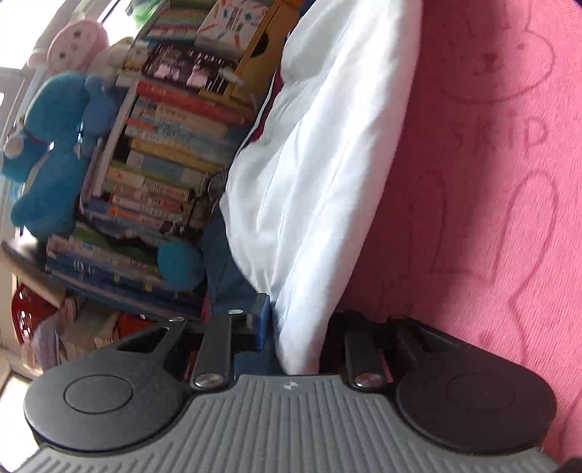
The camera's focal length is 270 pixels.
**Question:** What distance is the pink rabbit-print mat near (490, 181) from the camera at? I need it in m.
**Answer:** 0.083

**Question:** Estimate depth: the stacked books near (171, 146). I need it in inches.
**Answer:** 15.6

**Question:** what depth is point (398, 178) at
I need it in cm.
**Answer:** 13.0

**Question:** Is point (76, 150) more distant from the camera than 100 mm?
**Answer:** Yes

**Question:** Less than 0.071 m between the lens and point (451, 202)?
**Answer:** No

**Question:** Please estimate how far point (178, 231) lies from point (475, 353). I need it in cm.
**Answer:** 41.1

